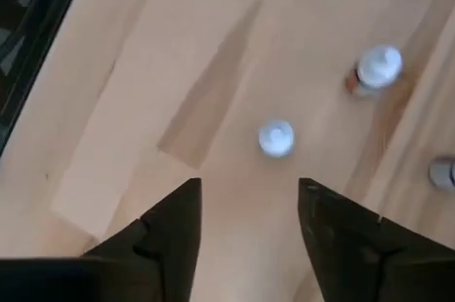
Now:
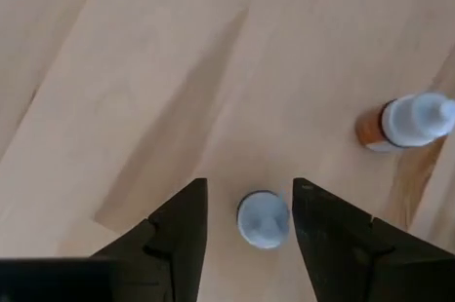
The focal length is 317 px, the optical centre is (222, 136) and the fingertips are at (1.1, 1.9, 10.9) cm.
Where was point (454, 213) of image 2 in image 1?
[420, 143]
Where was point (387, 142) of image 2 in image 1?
[362, 87]
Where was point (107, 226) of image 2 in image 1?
[168, 155]
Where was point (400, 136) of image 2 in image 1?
[370, 81]
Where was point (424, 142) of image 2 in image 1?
[386, 83]
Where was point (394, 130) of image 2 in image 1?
[364, 76]
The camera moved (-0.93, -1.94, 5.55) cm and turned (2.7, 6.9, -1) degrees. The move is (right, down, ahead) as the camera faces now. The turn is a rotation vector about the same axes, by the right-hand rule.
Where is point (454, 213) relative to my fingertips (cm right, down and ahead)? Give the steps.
Same point in image 1: (420, 143)
Lens distortion: small
Without the rotation = (420, 143) rotated by (-2.7, -6.9, 1) degrees = (371, 160)
Shift in x = 371 − 454 = -83 px
Pixels from centre = 371 − 222 = 149 px
Depth = (focal length × move right − pixels from centre × move ahead) ÷ shift = (317 × (-0.93) − 149 × 5.55) ÷ (-83) = (-294.81 − 826.95) ÷ (-83) = -1121.76 ÷ (-83) = 13.5 cm
Right of the camera = (x − centre x) × depth ÷ focal length = (454 − 222) × 13.5 ÷ 317 = 9.9 cm
Down from the camera = (y − centre y) × depth ÷ focal length = (213 − 136) × 13.5 ÷ 317 = 3.3 cm
Offset = (right, down, depth) − fingertips = (9.9, 3.3, 13.5) − (1.1, 1.9, 10.9) = (8.8, 1.4, 2.6) cm
Between the fingers? no
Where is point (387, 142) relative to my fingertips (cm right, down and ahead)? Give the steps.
Same point in image 1: (362, 87)
Lens distortion: small
Without the rotation = (362, 87) rotated by (-2.7, -6.9, 1) degrees = (318, 106)
Shift in x = 318 − 387 = -69 px
Pixels from centre = 318 − 222 = 96 px
Depth = (focal length × move right − pixels from centre × move ahead) ÷ shift = (317 × (-0.93) − 96 × 5.55) ÷ (-69) = (-294.81 − 532.8) ÷ (-69) = -827.61 ÷ (-69) = 12.0 cm
Right of the camera = (x − centre x) × depth ÷ focal length = (387 − 222) × 12.0 ÷ 317 = 6.2 cm
Down from the camera = (y − centre y) × depth ÷ focal length = (142 − 136) × 12.0 ÷ 317 = 0.2 cm
Offset = (right, down, depth) − fingertips = (6.2, 0.2, 12.0) − (1.1, 1.9, 10.9) = (5.1, -1.7, 1.1) cm
Between the fingers? no
